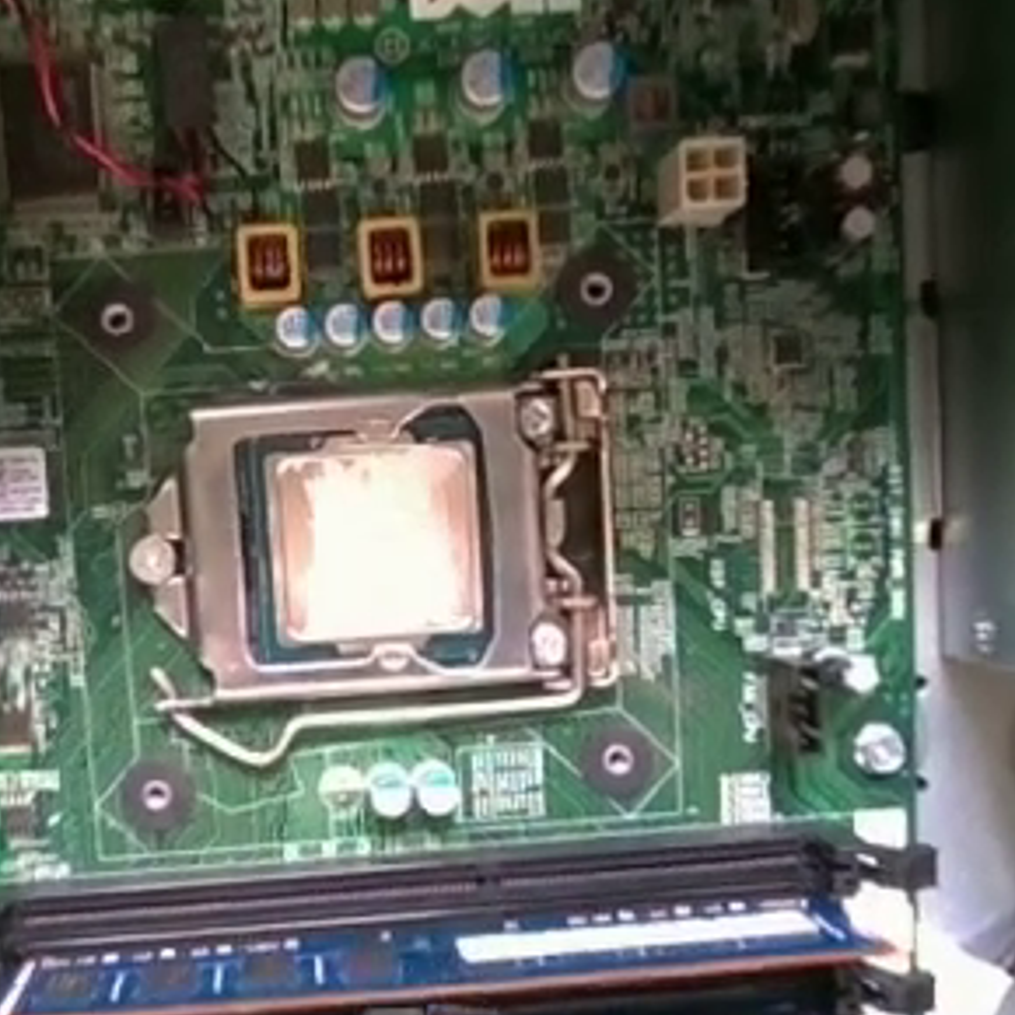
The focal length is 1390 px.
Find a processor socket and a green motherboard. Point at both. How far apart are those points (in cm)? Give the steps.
Processor socket: pixel (341, 547), depth ≈ 21.6 cm
Green motherboard: pixel (302, 372), depth ≈ 21.5 cm
Offset across the image ≈ 2.8 cm
Depth offset = 21.6 - 21.5 = 0.1 cm
Distance = √(offset across the image² + depth offset²) = √(2.8² + 0.1²) = 2.8 cm
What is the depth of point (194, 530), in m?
0.22
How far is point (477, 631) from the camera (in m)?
0.22
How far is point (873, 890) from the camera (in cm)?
21.9
